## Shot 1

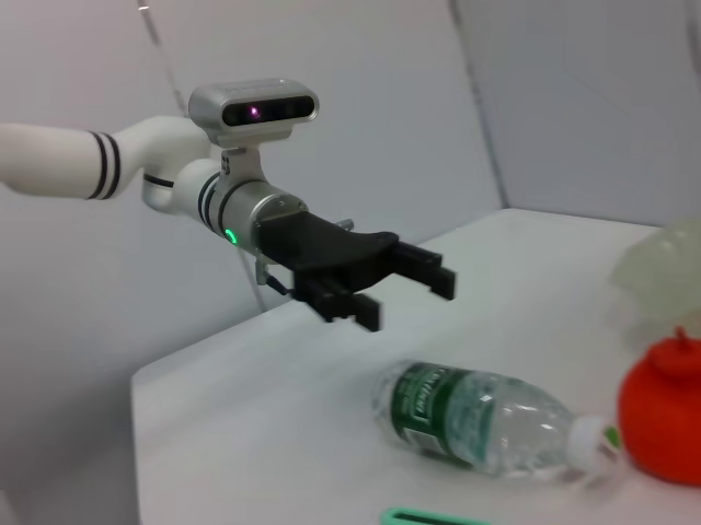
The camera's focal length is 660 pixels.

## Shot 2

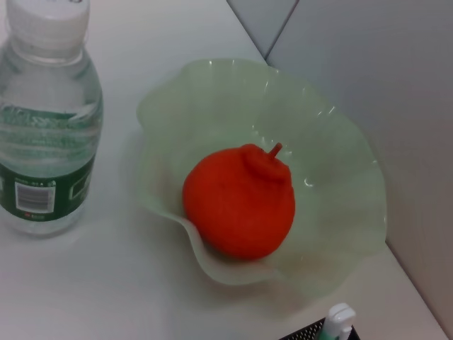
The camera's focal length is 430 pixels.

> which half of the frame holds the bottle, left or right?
Left.
